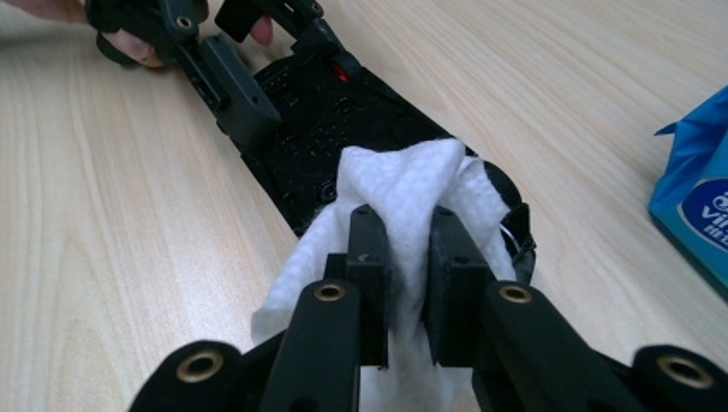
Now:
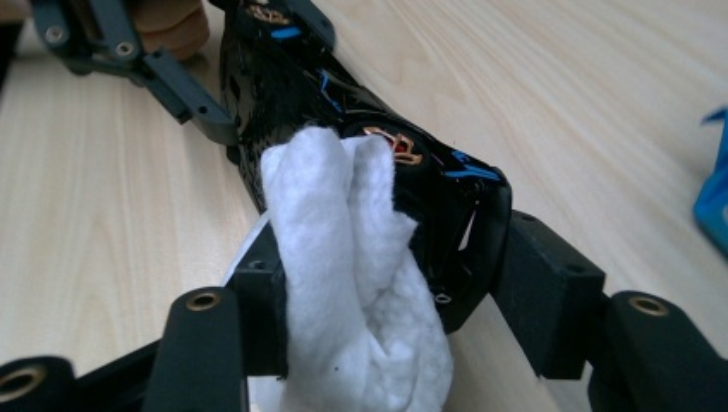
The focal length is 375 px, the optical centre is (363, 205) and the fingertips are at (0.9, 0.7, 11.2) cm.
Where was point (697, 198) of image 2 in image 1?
[651, 198]
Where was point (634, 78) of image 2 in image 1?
[588, 94]
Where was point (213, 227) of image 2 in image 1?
[210, 239]
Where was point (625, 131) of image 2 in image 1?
[587, 141]
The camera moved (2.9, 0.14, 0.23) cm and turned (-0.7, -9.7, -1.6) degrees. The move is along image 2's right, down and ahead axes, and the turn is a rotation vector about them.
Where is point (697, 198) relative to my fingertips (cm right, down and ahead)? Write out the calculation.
In image 1: (651, 198)
Lens distortion: small
Without the rotation = (651, 198) rotated by (0.7, 9.7, 1.6) degrees = (769, 202)
Parallax in x = 769 - 697 = 72 px
Pixels from centre = 769 - 363 = 406 px
Depth = (focal length * move right - pixels from centre * move ahead) / parallax = (375 * 2.9 - 406 * 0.23) / 72 = (1087.5 - 93.38) / 72 = 994.12 / 72 = 13.8 cm
Right of the camera ~ 12.5 cm
Down from the camera ~ -0.3 cm
Offset = (right, down, depth) - fingertips = (12.5, -0.3, 13.8) - (0.9, 0.7, 11.2) = (11.6, -1.0, 2.6) cm
Between the fingers? no
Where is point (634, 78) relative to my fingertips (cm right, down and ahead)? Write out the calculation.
In image 1: (588, 94)
Lens distortion: small
Without the rotation = (588, 94) rotated by (0.7, 9.7, 1.6) degrees = (690, 82)
Parallax in x = 690 - 634 = 56 px
Pixels from centre = 690 - 363 = 327 px
Depth = (focal length * move right - pixels from centre * move ahead) / parallax = (375 * 2.9 - 327 * 0.23) / 56 = (1087.5 - 75.21) / 56 = 1012.29 / 56 = 18.1 cm
Right of the camera ~ 13.3 cm
Down from the camera ~ -6.2 cm
Offset = (right, down, depth) - fingertips = (13.3, -6.2, 18.1) - (0.9, 0.7, 11.2) = (12.4, -6.9, 6.9) cm
Between the fingers? no
